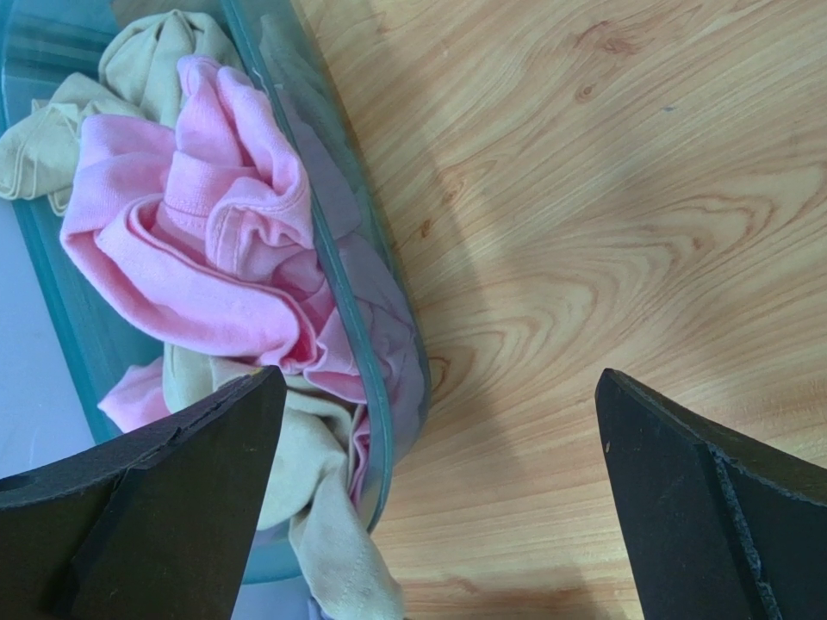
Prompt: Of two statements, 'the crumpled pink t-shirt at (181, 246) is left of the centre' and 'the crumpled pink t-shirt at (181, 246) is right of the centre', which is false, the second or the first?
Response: the second

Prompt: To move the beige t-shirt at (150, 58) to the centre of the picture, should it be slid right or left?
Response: right

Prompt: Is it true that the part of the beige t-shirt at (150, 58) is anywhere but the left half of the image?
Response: no

